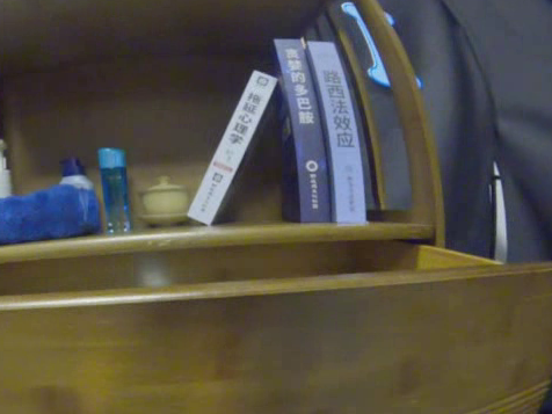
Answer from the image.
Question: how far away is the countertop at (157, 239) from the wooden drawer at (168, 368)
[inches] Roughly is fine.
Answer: 7

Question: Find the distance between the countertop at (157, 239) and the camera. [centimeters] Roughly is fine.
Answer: 28

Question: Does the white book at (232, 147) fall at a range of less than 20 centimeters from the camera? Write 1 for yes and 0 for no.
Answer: 0

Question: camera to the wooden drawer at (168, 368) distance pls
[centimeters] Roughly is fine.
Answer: 12

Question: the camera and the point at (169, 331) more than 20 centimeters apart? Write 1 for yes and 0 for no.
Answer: 0

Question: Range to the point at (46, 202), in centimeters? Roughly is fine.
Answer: 36

